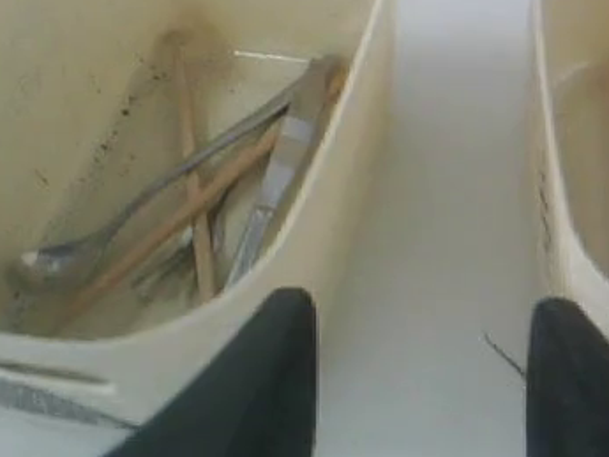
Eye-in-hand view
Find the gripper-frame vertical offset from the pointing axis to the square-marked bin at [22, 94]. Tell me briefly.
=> The gripper should go 4.4cm down.
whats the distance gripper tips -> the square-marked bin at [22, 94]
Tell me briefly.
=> The square-marked bin at [22, 94] is 33.4cm away.
